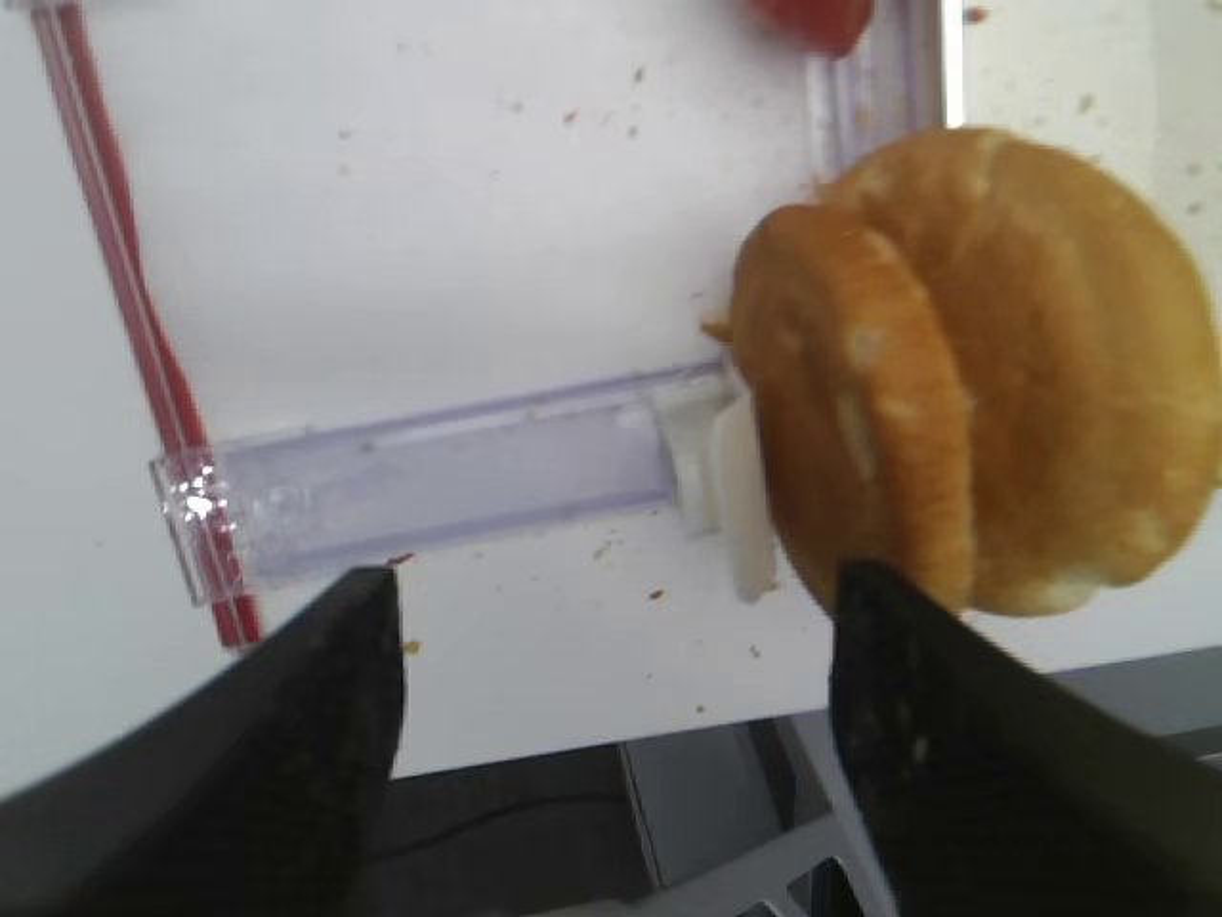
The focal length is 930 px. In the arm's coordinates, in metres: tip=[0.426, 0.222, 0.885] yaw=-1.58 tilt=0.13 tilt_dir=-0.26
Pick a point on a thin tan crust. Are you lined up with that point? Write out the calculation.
Thin tan crust: at (842, 354)
Going straight down, the gripper lands at: (597, 415)
Error right in the picture ≈ 0.038 m
Error up in the picture ≈ 0.029 m
Picture right, in the arm's axes = (cos(yaw), sin(yaw)) = (cos(-1.58), sin(-1.58)) = (-0.009, -1.000)
Picture up, in the arm's axes = (-sin(yaw), cos(yaw)) = (1.000, -0.009)
Move = error right * picture right + error up * picture up = 0.038 * (-0.009, -1.000) + 0.029 * (1.000, -0.009) = (0.029, -0.038) m
Goal = tip + move = (0.426, 0.222) + (0.029, -0.038) = (0.455, 0.184) m
Length of the move = sqrt(0.029^2 + (-0.038)^2) = 0.048 m
Lined up (within 0.02 m)? 0.048 >= 0.02, so no
